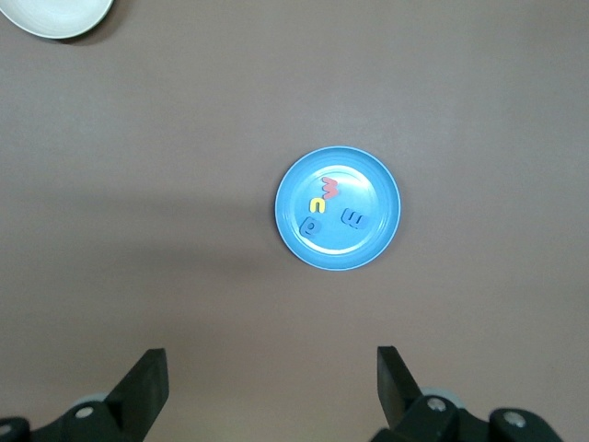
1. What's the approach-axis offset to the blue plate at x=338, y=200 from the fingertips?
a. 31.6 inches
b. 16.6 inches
b
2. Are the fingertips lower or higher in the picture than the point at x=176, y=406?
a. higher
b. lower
a
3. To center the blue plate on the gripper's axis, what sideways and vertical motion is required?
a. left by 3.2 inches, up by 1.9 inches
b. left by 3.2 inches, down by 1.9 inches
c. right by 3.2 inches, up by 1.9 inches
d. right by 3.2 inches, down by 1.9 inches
c
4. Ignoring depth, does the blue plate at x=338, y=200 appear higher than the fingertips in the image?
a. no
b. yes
b
